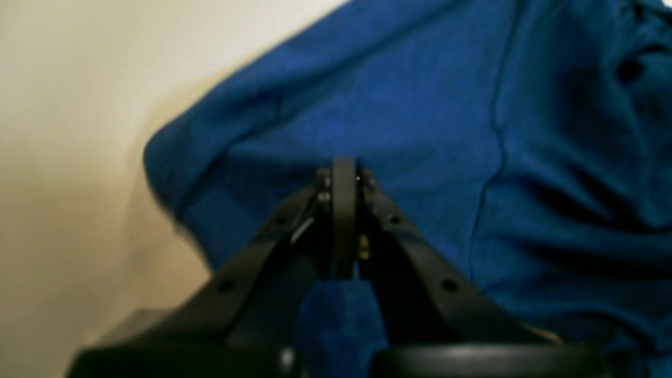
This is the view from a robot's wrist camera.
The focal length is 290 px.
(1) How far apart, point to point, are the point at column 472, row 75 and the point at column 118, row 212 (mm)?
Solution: 183 millimetres
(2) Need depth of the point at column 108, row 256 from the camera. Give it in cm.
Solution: 10.8 centimetres
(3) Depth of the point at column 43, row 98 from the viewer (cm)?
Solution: 11.2 centimetres
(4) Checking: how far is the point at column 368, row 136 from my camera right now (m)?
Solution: 0.140 metres
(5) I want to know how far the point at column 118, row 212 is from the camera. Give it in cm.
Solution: 11.1 centimetres
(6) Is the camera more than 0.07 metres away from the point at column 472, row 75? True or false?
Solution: true
